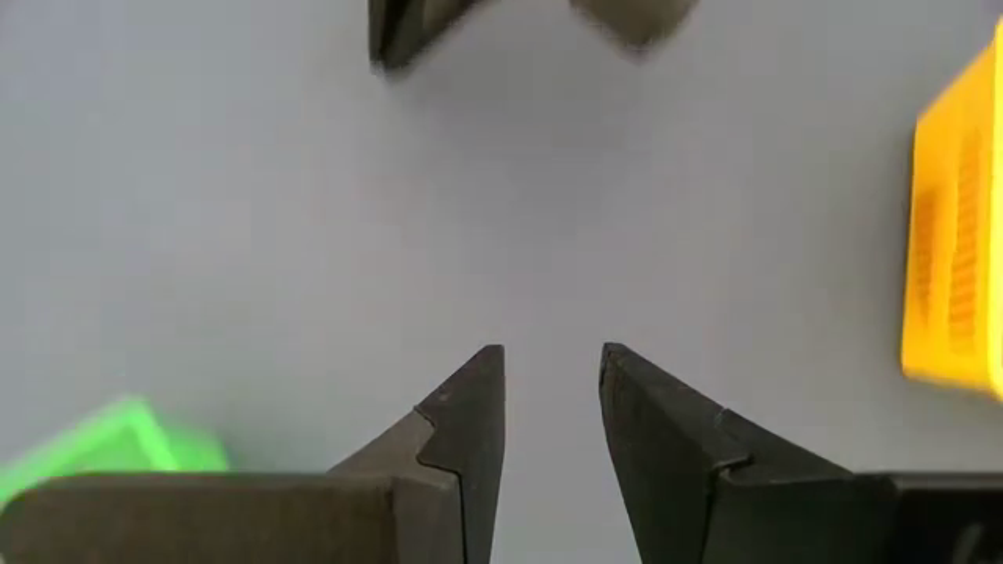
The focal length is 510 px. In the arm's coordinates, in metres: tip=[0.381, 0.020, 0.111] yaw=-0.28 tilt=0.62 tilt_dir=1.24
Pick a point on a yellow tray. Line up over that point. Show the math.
Yellow tray: pixel (952, 328)
Going straight down, the gripper lands at: (519, 404)
Gap right in the picture: about 0.163 m
Gap up in the picture: about 0.026 m
Picture right, in the arm's axes = (cos(yaw), sin(yaw)) = (cos(-0.28), sin(-0.28)) = (0.961, -0.276)
Picture up, in the arm's axes = (-sin(yaw), cos(yaw)) = (0.276, 0.961)
Move = gap right * picture right + gap up * picture up = 0.163 * (0.961, -0.276) + 0.026 * (0.276, 0.961) = (0.164, -0.020) m
Target = tip + move = (0.381, 0.020) + (0.164, -0.020) = (0.545, 0.000) m
Distance to move = sqrt(0.164^2 + (-0.020)^2) = 0.165 m
Lined up before the move (within 0.02 m)? 0.165 >= 0.02, so no
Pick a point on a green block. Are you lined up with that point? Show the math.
Green block: pixel (119, 441)
Going straight down, the gripper lands at: (519, 404)
Gap right in the picture: about -0.144 m
Gap up in the picture: about -0.015 m
Picture right, in the arm's axes = (cos(yaw), sin(yaw)) = (cos(-0.28), sin(-0.28)) = (0.961, -0.276)
Picture up, in the arm's axes = (-sin(yaw), cos(yaw)) = (0.276, 0.961)
Move = gap right * picture right + gap up * picture up = -0.144 * (0.961, -0.276) + (-0.015) * (0.276, 0.961) = (-0.143, 0.025) m
Target = tip + move = (0.381, 0.020) + (-0.143, 0.025) = (0.238, 0.045) m
Distance to move = sqrt((-0.143)^2 + 0.025^2) = 0.145 m
Lined up (within 0.02 m)? 0.145 >= 0.02, so no
